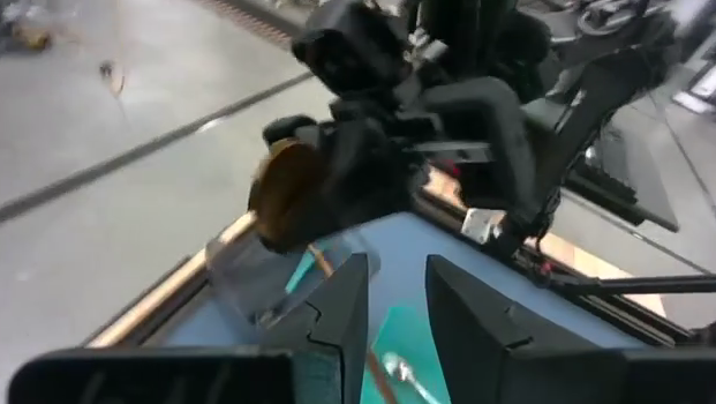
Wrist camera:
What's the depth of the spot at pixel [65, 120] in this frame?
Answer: 1805 mm
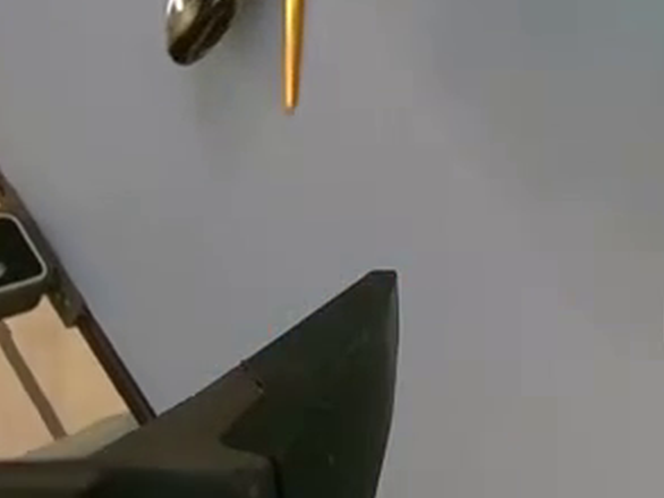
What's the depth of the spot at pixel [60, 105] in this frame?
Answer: 387 mm
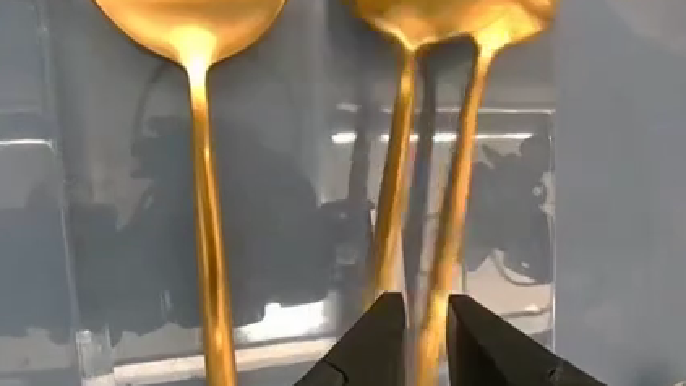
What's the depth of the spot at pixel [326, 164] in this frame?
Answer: 150 mm
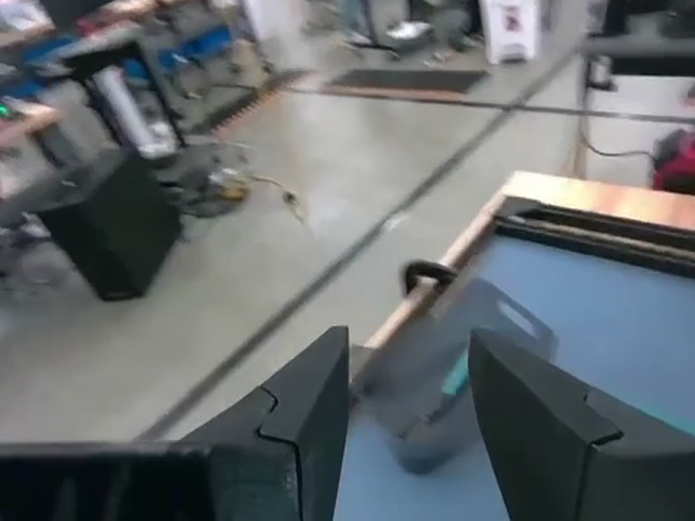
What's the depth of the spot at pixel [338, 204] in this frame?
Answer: 2591 mm
